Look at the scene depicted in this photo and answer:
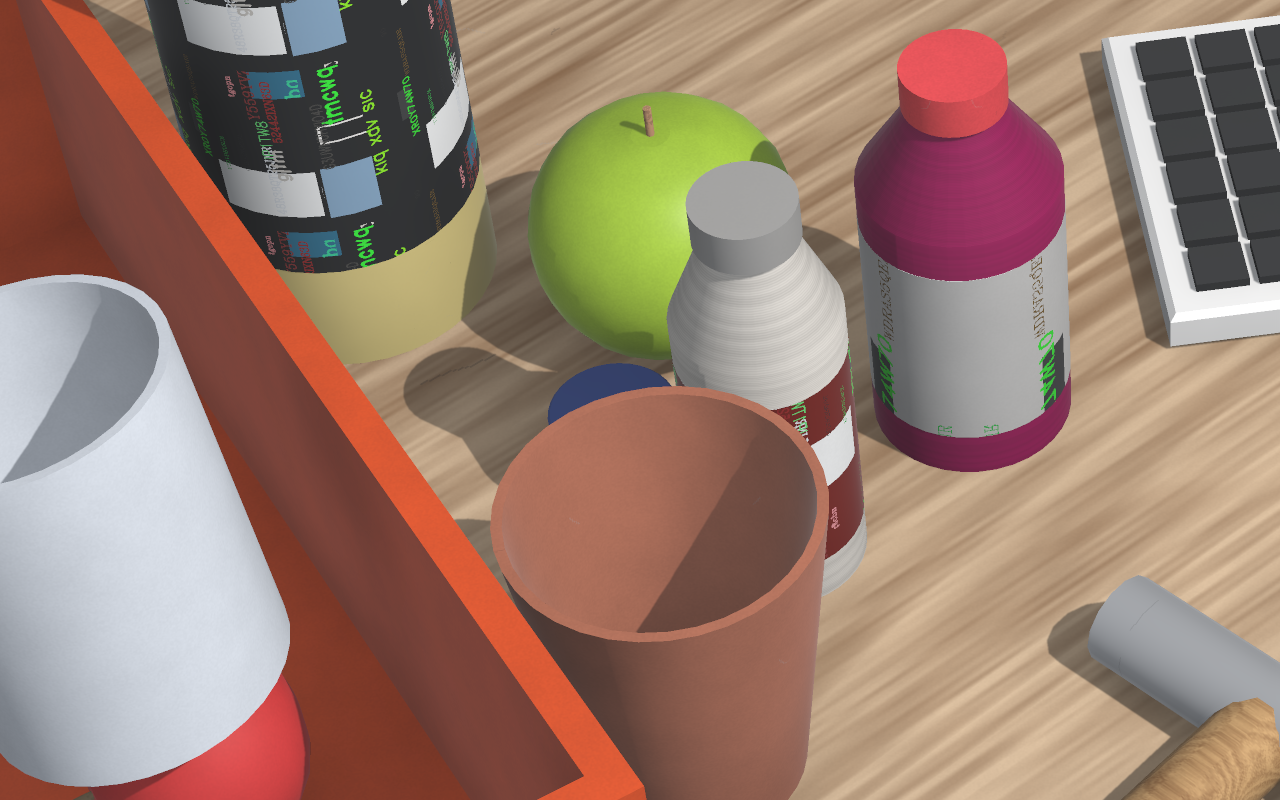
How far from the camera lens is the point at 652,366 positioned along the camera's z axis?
1114mm

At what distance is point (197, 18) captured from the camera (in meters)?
1.035

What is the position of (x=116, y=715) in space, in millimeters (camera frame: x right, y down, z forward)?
(-132, 79, 917)

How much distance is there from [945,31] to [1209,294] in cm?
14.0

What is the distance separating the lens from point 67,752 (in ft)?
3.041

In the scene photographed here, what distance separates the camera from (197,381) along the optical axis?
1.118 metres

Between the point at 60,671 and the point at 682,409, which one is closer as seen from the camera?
the point at 60,671

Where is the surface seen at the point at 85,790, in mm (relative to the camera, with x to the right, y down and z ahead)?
(-155, 109, 1021)

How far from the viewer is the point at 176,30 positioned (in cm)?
104.6

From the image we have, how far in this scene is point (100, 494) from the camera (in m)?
0.880

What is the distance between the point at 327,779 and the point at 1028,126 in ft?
0.873

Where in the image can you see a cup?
[673,556]

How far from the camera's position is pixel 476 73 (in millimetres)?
1216

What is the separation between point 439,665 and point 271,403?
0.339 feet

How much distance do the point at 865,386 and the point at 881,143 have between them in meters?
0.107

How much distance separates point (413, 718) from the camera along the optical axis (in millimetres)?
1026

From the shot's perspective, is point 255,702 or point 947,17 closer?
point 255,702

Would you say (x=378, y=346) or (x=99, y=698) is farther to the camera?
(x=378, y=346)
